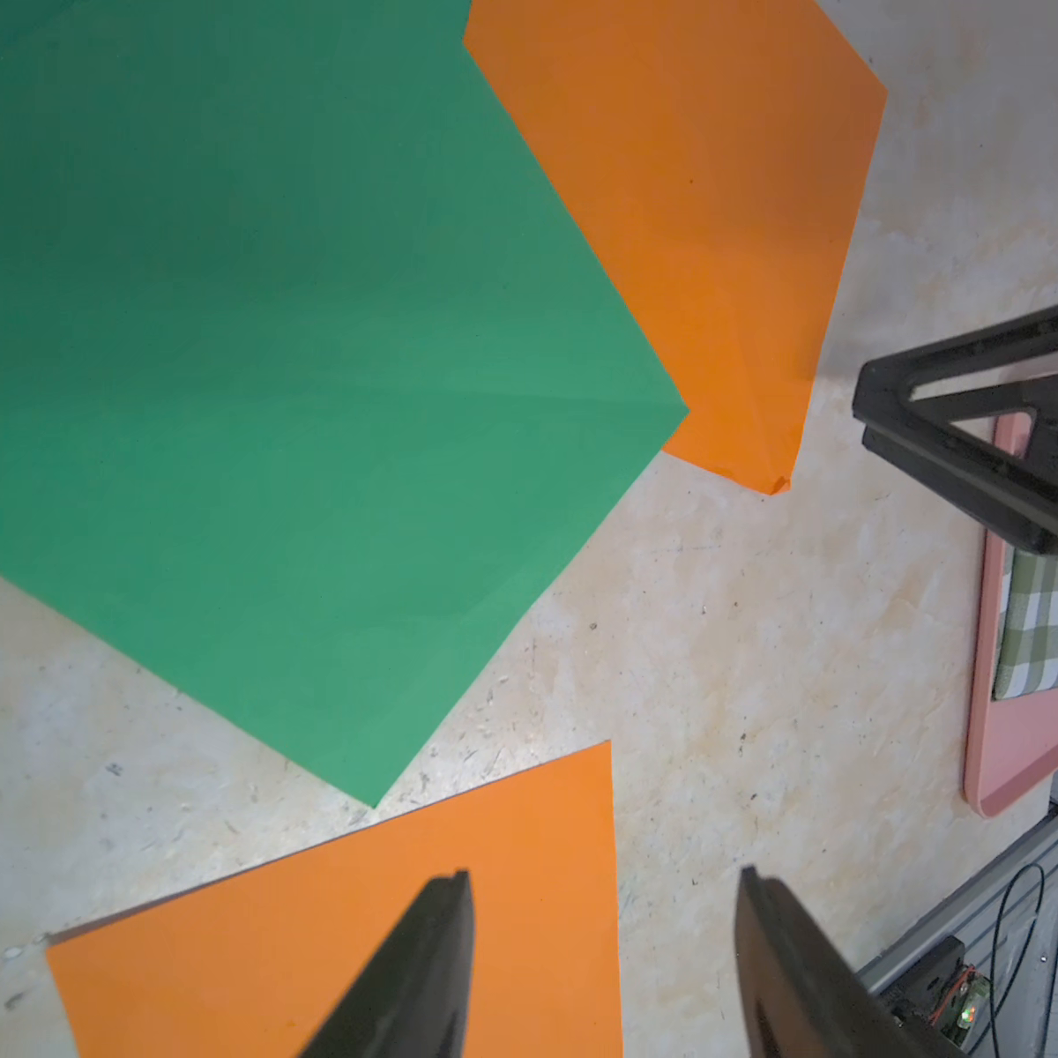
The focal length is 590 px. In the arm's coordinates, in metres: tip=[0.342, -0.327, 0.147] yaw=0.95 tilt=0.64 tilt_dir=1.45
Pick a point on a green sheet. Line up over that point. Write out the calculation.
Green sheet: at (181, 367)
Spot straight below the gripper: (377, 654)
Offset right in the picture ≈ -0.047 m
Offset up in the picture ≈ 0.084 m
Picture right, in the arm's axes = (cos(yaw), sin(yaw)) = (cos(0.95), sin(0.95)) = (0.582, 0.813)
Picture up, in the arm's axes = (-sin(yaw), cos(yaw)) = (-0.813, 0.582)
Move = offset right × picture right + offset up × picture up = -0.047 × (0.582, 0.813) + 0.084 × (-0.813, 0.582) = (-0.096, 0.011) m
New position = tip + move = (0.342, -0.327) + (-0.096, 0.011) = (0.246, -0.316) m
Length of the move = √((-0.096)² + 0.011²) = 0.097 m
Lined up to begin with (within 0.02 m)? 0.097 ≥ 0.02, so no
